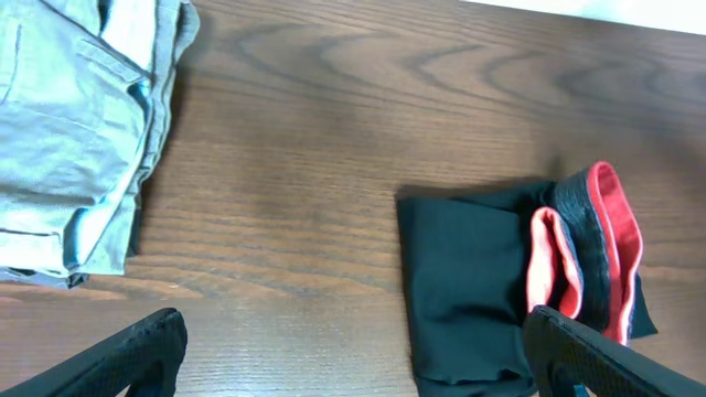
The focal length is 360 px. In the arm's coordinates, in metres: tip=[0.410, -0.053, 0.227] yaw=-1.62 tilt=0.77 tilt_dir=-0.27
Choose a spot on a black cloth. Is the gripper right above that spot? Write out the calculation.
Black cloth: pixel (464, 233)
Spot straight below the gripper: (298, 310)
Gap right in the picture ≈ 0.147 m
Gap up in the picture ≈ 0.070 m
Picture right, in the arm's axes = (cos(yaw), sin(yaw)) = (cos(-1.62), sin(-1.62)) = (-0.049, -0.999)
Picture up, in the arm's axes = (-sin(yaw), cos(yaw)) = (0.999, -0.049)
Move = gap right × picture right + gap up × picture up = 0.147 × (-0.049, -0.999) + 0.070 × (0.999, -0.049) = (0.063, -0.150) m
New position = tip + move = (0.410, -0.053) + (0.063, -0.150) = (0.473, -0.203) m
Distance to move = √(0.063² + (-0.150)²) = 0.163 m
Lined up (within 0.02 m)? 0.163 ≥ 0.02, so no
